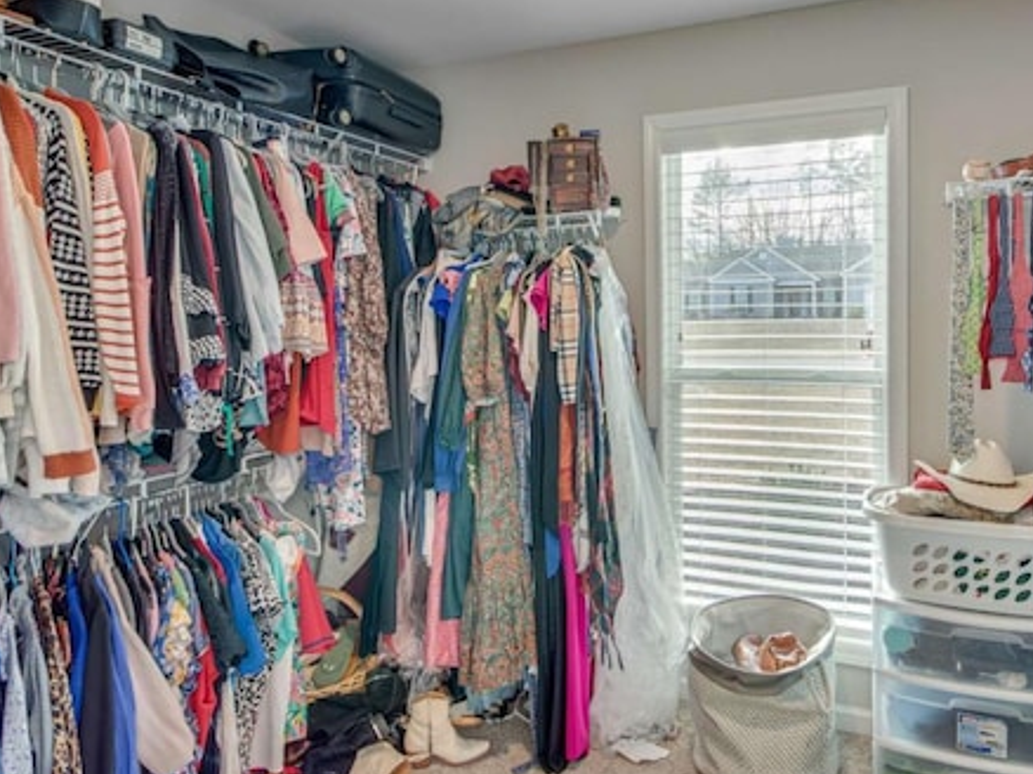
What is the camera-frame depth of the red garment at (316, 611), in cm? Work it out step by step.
Edges: (305, 555), (319, 656)
Physical size across the line of sight ~ 30.8 cm
Size in the image = sqrt((319 - 305)**2 + (656 - 555)**2) = 102 px
Focal length ~ 680 px
Depth = focal length * physical size / size in the image = 680 * 30.8 / 102 = 205.3 cm
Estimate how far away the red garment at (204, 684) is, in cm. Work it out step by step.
Edges: (208, 632), (201, 750)
Physical size across the line of sight ~ 29.9 cm
Size in the image = sqrt((208 - 201)**2 + (750 - 632)**2) = 118 px
Depth = focal length * physical size / size in the image = 680 * 29.9 / 118 = 172.3 cm
